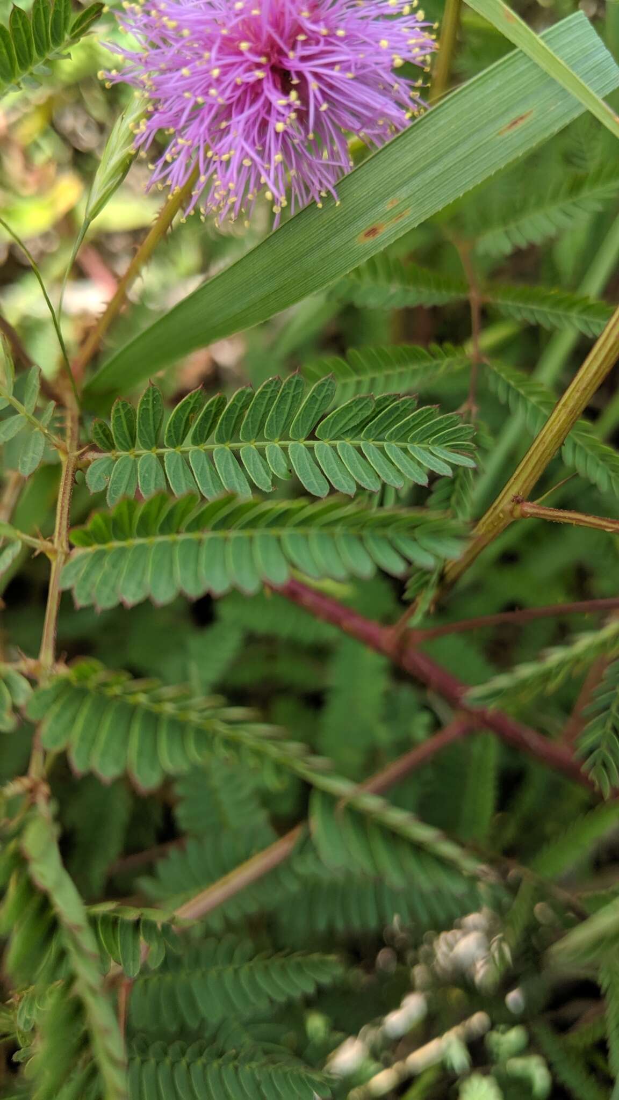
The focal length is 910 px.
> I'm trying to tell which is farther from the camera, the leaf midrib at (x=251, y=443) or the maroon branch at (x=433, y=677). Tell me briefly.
The maroon branch is farther.
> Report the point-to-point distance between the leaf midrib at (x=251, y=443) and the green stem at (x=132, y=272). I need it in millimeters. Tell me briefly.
They're about 23 mm apart.
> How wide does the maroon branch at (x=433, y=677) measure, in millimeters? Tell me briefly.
About 2 mm, judging by the image.
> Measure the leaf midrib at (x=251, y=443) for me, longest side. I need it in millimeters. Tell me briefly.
About 25 mm, I think.
